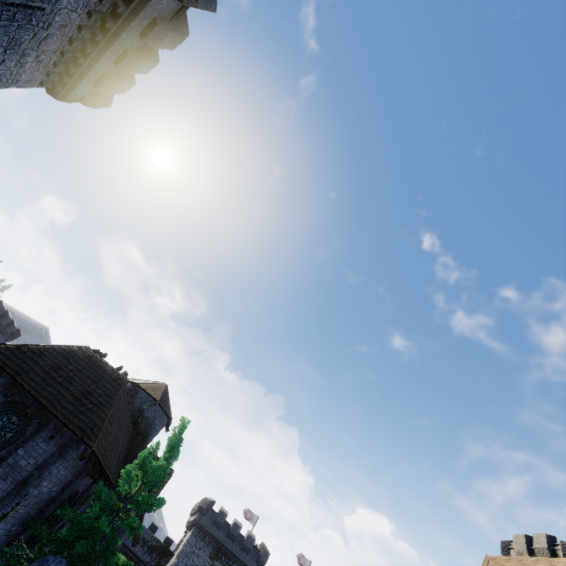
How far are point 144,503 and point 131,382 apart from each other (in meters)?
14.1

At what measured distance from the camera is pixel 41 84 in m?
14.6

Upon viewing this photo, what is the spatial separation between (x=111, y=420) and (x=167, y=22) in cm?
1879

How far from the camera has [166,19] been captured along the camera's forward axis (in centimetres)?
1254

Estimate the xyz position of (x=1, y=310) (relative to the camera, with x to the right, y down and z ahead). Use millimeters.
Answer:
(-40497, 4005, 40688)

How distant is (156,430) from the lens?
82.3 feet

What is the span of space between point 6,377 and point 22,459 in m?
3.67

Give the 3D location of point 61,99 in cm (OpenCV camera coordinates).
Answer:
(-1257, -1042, 1606)

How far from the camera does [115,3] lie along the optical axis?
10.9m

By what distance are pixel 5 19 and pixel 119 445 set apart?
21.3m

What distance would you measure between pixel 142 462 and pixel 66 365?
6173mm

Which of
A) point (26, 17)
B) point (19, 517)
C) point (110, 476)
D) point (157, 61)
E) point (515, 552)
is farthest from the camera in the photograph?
point (515, 552)

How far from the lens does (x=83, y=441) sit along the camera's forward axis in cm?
1162

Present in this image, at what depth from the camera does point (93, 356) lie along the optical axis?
51.0ft

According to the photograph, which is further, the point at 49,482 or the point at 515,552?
the point at 515,552

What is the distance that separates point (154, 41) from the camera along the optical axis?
13.0 m

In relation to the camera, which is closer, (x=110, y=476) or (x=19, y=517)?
(x=19, y=517)

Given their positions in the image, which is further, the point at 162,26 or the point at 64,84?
the point at 64,84

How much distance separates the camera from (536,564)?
643 cm

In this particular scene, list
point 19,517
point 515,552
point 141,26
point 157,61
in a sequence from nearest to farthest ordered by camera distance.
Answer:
point 19,517 < point 141,26 < point 157,61 < point 515,552

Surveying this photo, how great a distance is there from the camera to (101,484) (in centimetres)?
1282

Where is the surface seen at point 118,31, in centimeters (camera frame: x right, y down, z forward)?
(-709, -1082, 1217)

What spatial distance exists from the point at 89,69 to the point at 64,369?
14932 mm
